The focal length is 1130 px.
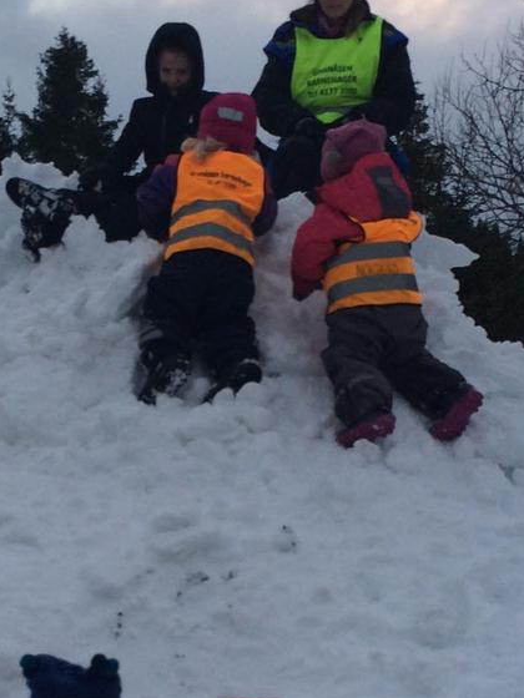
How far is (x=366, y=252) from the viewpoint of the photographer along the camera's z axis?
5.77 m

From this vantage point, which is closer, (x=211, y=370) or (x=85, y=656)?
(x=85, y=656)

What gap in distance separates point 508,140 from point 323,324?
537 inches

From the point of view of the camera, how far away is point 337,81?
7.14 meters

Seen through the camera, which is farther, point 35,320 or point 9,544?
point 35,320

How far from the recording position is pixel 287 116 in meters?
7.28

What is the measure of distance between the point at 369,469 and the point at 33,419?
65.9 inches

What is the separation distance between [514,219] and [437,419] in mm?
13334

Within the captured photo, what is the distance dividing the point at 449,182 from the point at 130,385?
1386cm

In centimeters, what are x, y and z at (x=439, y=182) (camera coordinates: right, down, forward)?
(279, -259, 1890)

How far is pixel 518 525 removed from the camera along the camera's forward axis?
5018mm

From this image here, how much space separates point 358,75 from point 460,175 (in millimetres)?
11934

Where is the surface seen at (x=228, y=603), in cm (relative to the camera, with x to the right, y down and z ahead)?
(-13, 103, 450)

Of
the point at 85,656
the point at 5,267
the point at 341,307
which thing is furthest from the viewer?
the point at 5,267

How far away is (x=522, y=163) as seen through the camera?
18.8 metres

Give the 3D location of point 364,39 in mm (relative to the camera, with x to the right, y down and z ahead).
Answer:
(593, -1815, 7127)

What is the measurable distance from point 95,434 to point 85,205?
7.05 ft

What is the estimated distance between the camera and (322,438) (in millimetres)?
5438

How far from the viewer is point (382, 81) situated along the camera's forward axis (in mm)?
7130

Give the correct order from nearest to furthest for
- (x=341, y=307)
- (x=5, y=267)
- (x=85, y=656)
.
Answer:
(x=85, y=656) → (x=341, y=307) → (x=5, y=267)

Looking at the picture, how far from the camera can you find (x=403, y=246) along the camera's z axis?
5.80 metres

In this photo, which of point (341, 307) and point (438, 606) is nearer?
point (438, 606)

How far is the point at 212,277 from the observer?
5823mm
